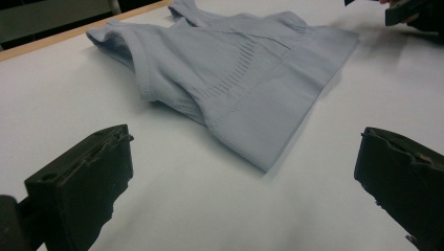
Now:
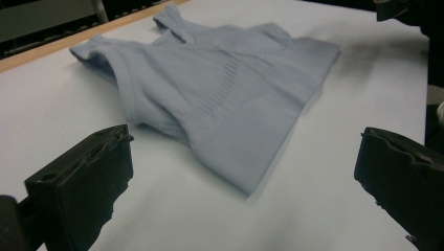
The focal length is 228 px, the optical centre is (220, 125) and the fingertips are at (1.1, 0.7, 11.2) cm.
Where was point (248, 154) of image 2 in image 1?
[265, 132]
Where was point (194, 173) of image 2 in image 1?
[208, 149]
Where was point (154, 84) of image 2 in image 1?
[169, 61]
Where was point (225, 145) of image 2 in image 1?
[241, 123]
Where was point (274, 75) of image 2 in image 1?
[291, 58]
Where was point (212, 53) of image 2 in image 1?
[227, 35]
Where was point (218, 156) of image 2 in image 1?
[233, 133]
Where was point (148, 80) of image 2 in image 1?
[163, 57]
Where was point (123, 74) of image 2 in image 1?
[138, 52]
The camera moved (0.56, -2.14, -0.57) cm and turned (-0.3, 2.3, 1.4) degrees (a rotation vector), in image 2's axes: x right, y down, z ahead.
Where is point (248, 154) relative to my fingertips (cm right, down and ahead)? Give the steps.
Match in image 1: (265, 132)
Lens distortion: small
Without the rotation = (265, 132) rotated by (0.3, -2.3, -1.4) degrees = (256, 130)
Disparity in y = 130 - 154 = -24 px
Pixels from centre = 130 - 125 = 5 px
Depth = (focal length × move down - pixels from centre × move ahead) / disparity = (228 × (-2.14) - 5 × (-0.57)) / (-24) = (-487.92 - (-2.85)) / (-24) = -485.07 / (-24) = 20.2 cm
Right of the camera = (x - centre x) × depth / focal length = (248 - 220) × 20.2 / 228 = 2.5 cm
Down from the camera = (y - centre y) × depth / focal length = (154 - 125) × 20.2 / 228 = 2.6 cm
Offset = (right, down, depth) - fingertips = (2.5, 2.6, 20.2) - (1.1, 0.7, 11.2) = (1.4, 1.9, 9.0) cm
Would closing now pinch that exact spot? no
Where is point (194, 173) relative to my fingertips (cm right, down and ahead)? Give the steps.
Match in image 1: (208, 149)
Lens distortion: small
Without the rotation = (208, 149) rotated by (0.3, -2.3, -1.4) degrees = (199, 148)
Disparity in y = 148 - 173 = -25 px
Pixels from centre = 148 - 125 = 23 px
Depth = (focal length × move down - pixels from centre × move ahead) / disparity = (228 × (-2.14) - 23 × (-0.57)) / (-25) = (-487.92 - (-13.11)) / (-25) = -474.81 / (-25) = 19.0 cm
Right of the camera = (x - centre x) × depth / focal length = (194 - 220) × 19.0 / 228 = -2.2 cm
Down from the camera = (y - centre y) × depth / focal length = (173 - 125) × 19.0 / 228 = 4.0 cm
Offset = (right, down, depth) - fingertips = (-2.2, 4.0, 19.0) - (1.1, 0.7, 11.2) = (-3.3, 3.3, 7.8) cm
Would closing now pinch that exact spot? no
